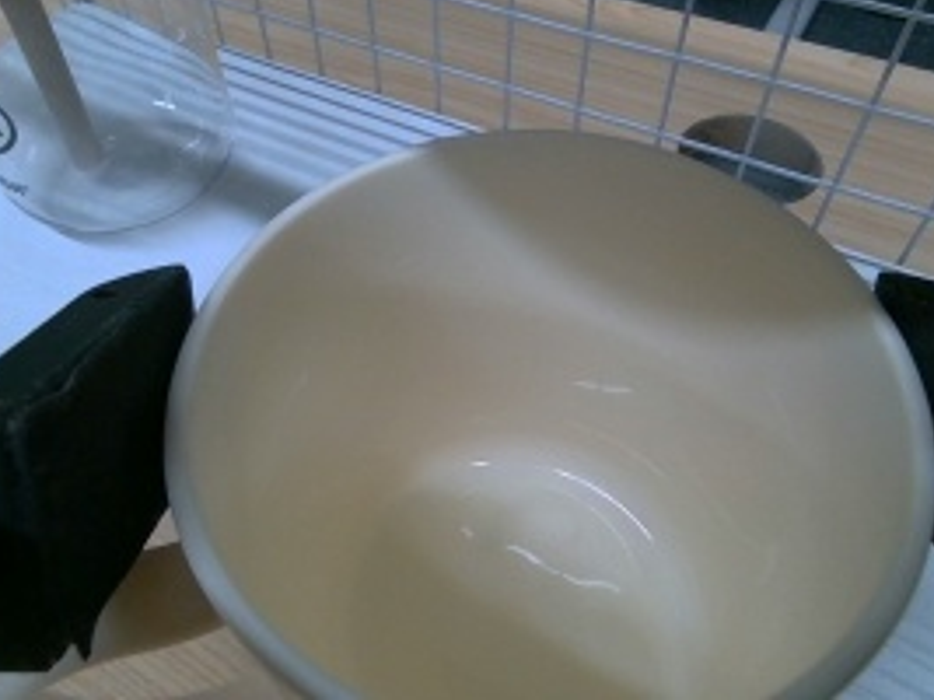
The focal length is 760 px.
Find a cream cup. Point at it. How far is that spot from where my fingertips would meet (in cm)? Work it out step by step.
Where the fingertips would meet: pixel (524, 324), depth: about 11.2 cm
Cream cup: pixel (547, 421), depth: about 12.5 cm
Forward = object depth - fingertip depth = 12.5 - 11.2 = 1.3 cm
Right of the fingertips: about 0.5 cm
Down from the fingertips: about 1.7 cm
Distance = sqrt(forward^2 + right^2 + down^2) = sqrt(1.3^2 + 0.5^2 + 1.7^2) = 2.2 cm
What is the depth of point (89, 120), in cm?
19.0
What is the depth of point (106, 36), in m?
0.179
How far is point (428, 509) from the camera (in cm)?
11.9
